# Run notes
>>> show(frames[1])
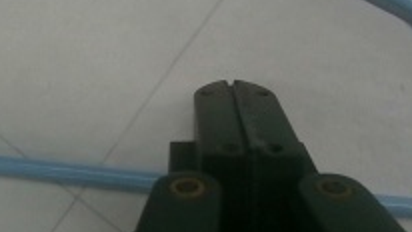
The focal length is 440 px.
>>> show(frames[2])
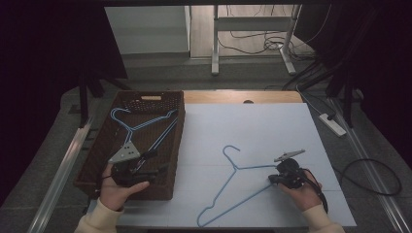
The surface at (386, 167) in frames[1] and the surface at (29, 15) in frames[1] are 4.1 inches apart.
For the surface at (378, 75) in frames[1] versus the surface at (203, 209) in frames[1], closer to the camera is the surface at (203, 209) in frames[1].
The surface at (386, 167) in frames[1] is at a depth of 4.3 inches.
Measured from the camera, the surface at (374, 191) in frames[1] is 4.3 inches away.
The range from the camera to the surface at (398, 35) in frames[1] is 4.5 inches.
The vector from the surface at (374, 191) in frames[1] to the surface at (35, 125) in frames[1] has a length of 3.6 inches.
